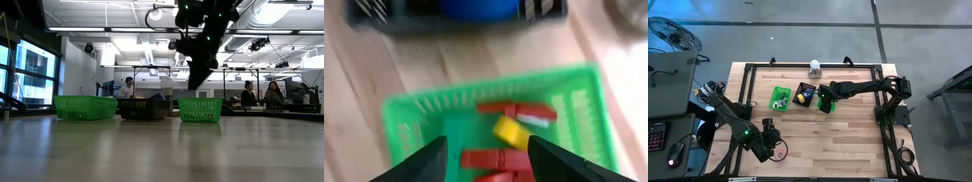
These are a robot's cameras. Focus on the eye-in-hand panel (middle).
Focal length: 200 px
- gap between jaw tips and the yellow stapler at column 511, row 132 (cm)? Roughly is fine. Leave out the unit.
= 7
